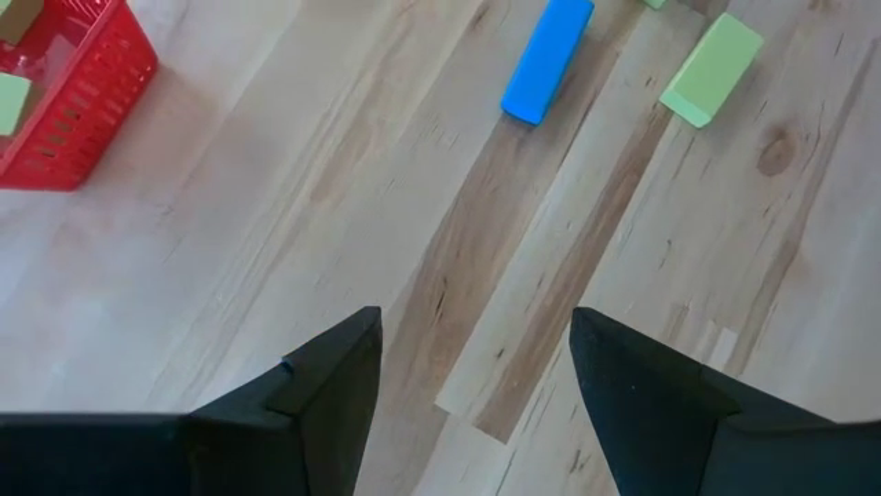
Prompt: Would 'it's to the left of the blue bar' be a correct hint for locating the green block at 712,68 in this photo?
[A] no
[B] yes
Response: A

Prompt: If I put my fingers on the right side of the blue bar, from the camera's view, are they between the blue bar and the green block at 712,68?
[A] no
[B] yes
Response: B

